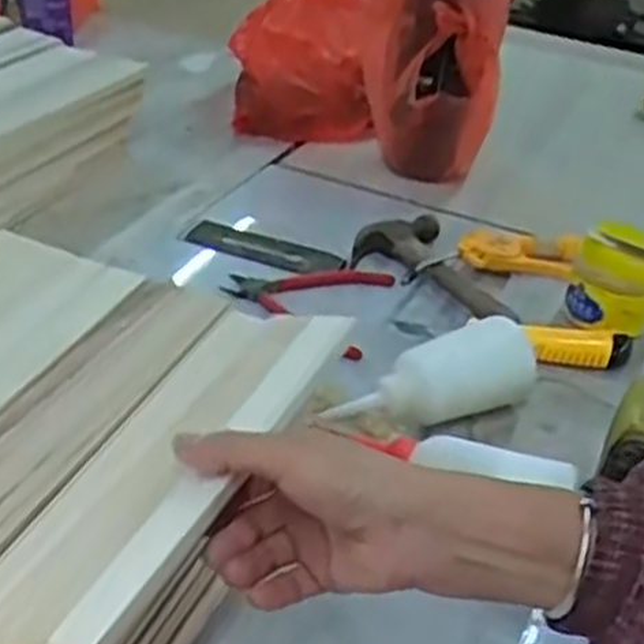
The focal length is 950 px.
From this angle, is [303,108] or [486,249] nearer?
[486,249]

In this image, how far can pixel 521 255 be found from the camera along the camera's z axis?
867 millimetres

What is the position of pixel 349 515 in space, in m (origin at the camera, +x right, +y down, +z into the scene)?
(0.012, 0.083, 0.405)

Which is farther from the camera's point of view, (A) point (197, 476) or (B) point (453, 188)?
(B) point (453, 188)

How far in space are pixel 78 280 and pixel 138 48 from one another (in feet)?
2.924

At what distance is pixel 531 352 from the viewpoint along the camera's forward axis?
2.308ft

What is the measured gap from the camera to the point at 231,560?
408 millimetres

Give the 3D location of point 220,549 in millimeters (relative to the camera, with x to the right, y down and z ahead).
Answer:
(-45, 101, 413)

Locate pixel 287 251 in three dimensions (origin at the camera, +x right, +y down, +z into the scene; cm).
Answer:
(-3.3, -6.5, 88.1)

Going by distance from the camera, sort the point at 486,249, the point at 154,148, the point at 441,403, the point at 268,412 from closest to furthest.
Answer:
the point at 268,412 < the point at 441,403 < the point at 486,249 < the point at 154,148

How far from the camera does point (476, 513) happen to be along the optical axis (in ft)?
1.289

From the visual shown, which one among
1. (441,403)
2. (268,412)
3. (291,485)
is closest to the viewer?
(291,485)

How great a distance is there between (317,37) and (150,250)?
0.333 m

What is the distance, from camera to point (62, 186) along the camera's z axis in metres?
0.910

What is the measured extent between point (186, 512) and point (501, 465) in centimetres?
25.5

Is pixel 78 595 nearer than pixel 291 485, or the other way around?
pixel 78 595

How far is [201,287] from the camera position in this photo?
0.823m

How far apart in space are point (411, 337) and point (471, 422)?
10.8 centimetres

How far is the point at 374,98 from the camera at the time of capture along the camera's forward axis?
1077 mm

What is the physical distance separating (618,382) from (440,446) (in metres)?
0.212

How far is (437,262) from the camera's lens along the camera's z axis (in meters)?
0.847

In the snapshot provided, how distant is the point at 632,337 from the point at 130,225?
46.8cm

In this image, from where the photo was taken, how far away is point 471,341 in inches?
26.87
